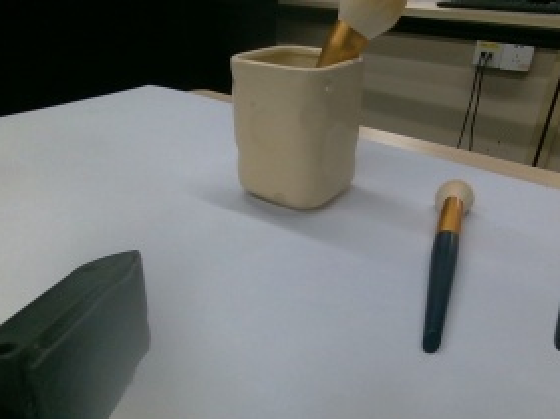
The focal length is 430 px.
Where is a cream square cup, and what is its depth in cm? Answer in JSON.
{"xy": [296, 98], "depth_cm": 28.8}
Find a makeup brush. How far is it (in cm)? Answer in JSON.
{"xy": [455, 195], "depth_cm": 32.5}
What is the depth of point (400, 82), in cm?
154.6
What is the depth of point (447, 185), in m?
0.334
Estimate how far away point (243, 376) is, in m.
0.204
